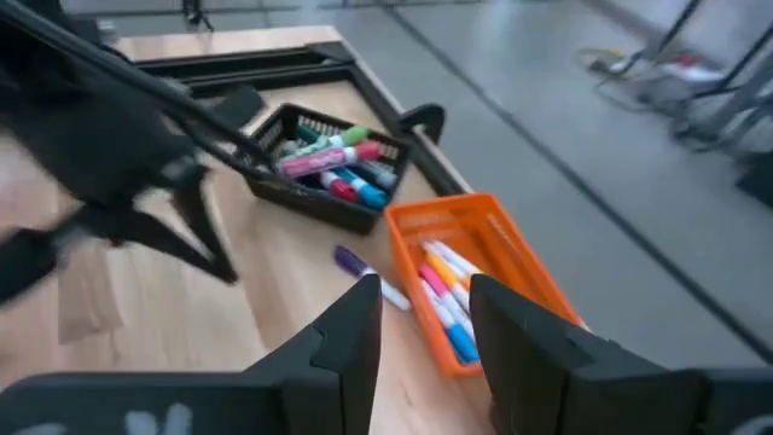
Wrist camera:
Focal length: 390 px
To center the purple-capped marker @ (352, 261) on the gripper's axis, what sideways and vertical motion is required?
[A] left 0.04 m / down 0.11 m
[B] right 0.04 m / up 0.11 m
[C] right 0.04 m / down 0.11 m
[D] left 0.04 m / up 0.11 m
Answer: A
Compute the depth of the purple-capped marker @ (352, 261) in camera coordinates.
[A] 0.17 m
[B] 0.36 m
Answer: B
